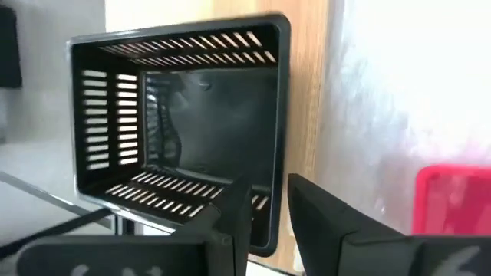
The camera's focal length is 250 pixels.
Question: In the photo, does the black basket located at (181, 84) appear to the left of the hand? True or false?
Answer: True.

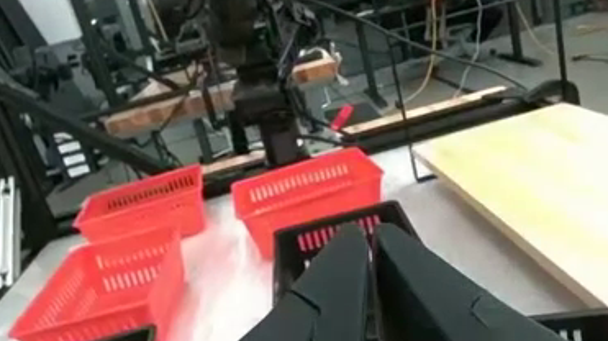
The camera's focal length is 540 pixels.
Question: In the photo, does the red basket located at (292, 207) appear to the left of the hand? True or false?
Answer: True.

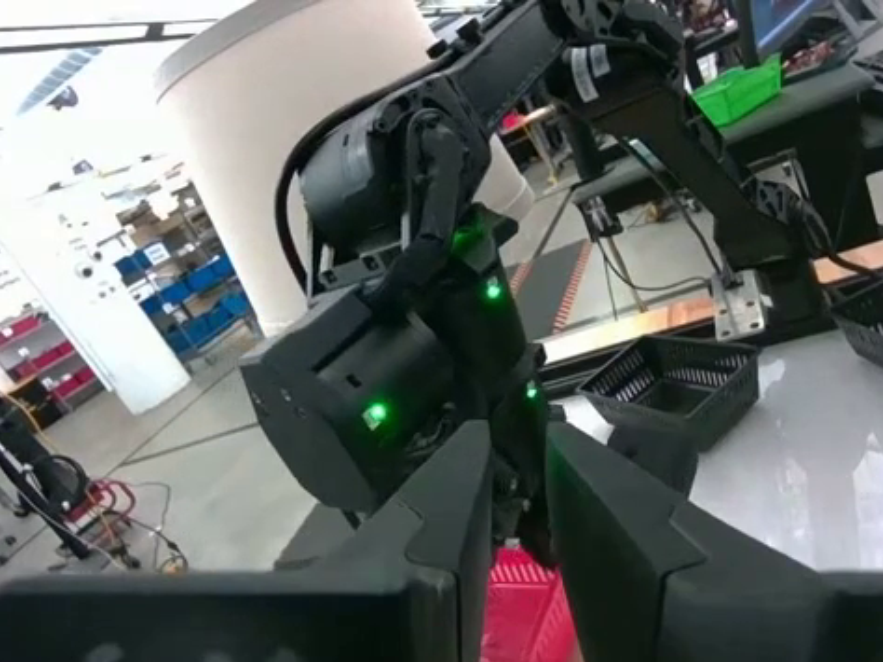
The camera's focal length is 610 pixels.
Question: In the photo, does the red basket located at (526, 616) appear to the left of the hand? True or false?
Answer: False.

